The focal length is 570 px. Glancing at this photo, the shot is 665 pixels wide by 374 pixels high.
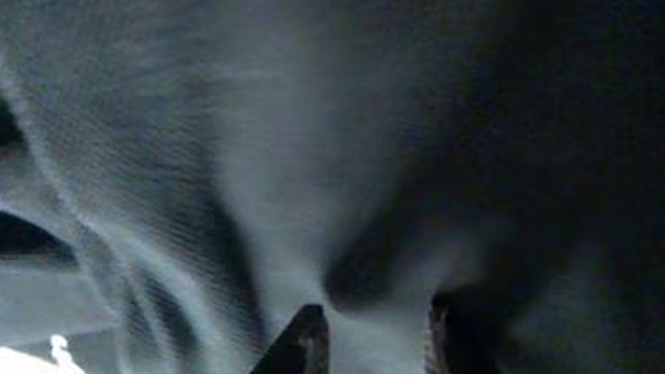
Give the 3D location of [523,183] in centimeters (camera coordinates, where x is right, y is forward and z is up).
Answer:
(3.0, 8.6, 0.1)

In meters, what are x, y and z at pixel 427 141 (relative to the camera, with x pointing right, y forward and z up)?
(0.015, 0.089, 0.007)

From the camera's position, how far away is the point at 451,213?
0.303 ft

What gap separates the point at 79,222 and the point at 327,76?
2.56 inches

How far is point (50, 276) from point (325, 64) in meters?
0.098

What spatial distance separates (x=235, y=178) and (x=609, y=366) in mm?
72

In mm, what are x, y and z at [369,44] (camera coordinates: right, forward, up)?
(6, 84, 21)

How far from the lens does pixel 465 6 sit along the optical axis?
0.250 feet

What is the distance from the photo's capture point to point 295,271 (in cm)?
11.0

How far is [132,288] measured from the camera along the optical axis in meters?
0.130

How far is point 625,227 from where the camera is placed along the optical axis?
83mm

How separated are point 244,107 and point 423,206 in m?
0.035

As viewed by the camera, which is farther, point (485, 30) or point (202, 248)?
point (202, 248)

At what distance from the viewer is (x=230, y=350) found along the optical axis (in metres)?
0.124

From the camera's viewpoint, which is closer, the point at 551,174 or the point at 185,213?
the point at 551,174

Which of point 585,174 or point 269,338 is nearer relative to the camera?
point 585,174

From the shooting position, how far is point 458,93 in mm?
83

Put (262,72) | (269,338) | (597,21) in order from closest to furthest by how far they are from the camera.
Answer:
(597,21), (262,72), (269,338)

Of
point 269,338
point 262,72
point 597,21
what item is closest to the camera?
point 597,21

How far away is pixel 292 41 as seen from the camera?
0.089 meters

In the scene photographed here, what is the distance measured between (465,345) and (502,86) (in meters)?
0.037

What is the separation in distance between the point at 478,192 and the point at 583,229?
1.7cm

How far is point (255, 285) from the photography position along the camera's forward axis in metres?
0.116
